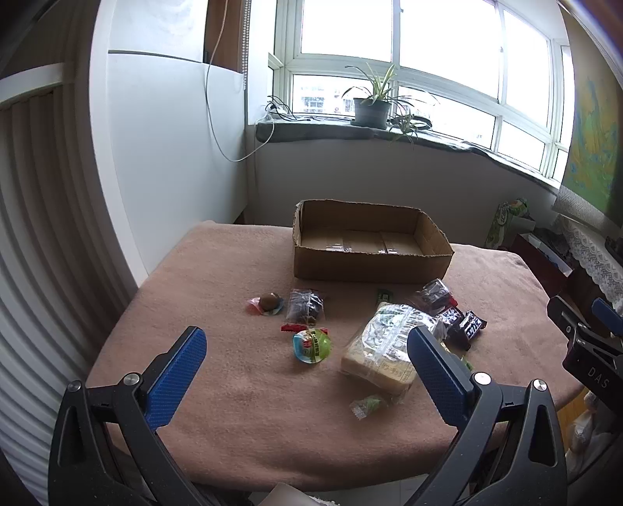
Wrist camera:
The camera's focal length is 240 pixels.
<question>Please give distance of point (205, 409) from point (504, 331). (in cm)</question>
<answer>42.7 cm</answer>
<question>Please give distance of point (436, 196) from point (257, 184). (in cm)</question>
<answer>72.2 cm</answer>
<question>Please give distance of point (497, 371) from point (493, 350). (in cm)</question>
<answer>3.6 cm</answer>
<question>Quick one: point (436, 196) or point (493, 350), which is farther out from the camera?</question>
<answer>point (436, 196)</answer>
<question>depth of point (504, 331)
(in cm)</question>
<answer>27.3 cm</answer>
<question>Taking point (497, 371) as the reference, how far behind it is point (490, 150) in depth? (in cm)</question>
<answer>107.4 cm</answer>
<question>Tell me the distance between the camera and point (257, 184). (in cm)</question>
<answer>89.1 cm</answer>
<question>Depth to point (205, 409), please. (in cm)</question>
<answer>19.4 cm</answer>
